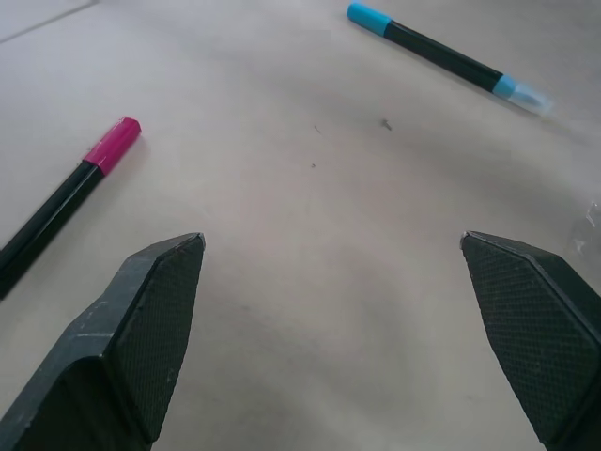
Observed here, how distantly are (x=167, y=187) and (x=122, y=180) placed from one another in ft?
0.07

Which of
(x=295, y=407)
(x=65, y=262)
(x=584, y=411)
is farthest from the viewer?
(x=65, y=262)

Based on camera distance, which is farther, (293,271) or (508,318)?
(293,271)

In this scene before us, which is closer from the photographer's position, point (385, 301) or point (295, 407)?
point (295, 407)

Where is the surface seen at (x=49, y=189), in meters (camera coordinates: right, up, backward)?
(-0.111, 0.017, -0.162)

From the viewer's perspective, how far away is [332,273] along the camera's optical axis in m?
0.15

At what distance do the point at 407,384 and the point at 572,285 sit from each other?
78 millimetres

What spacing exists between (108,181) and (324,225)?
100 mm

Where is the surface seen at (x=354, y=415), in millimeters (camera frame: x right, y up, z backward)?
(18, -63, -123)

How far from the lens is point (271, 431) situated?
0.12 metres

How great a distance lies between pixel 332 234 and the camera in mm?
160

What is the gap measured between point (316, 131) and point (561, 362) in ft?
0.51

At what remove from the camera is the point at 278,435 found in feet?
0.39

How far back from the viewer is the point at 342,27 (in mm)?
248

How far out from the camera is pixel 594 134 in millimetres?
208

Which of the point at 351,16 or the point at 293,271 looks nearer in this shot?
the point at 293,271

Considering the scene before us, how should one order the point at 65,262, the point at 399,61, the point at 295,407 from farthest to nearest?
the point at 399,61, the point at 65,262, the point at 295,407

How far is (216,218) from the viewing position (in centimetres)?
16.1

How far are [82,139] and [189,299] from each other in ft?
0.44

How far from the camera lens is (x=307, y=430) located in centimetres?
11.9

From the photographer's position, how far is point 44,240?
147 millimetres

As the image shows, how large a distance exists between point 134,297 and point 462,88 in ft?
0.74

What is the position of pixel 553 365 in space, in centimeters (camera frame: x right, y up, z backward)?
(4.4, -2.4, -6.4)
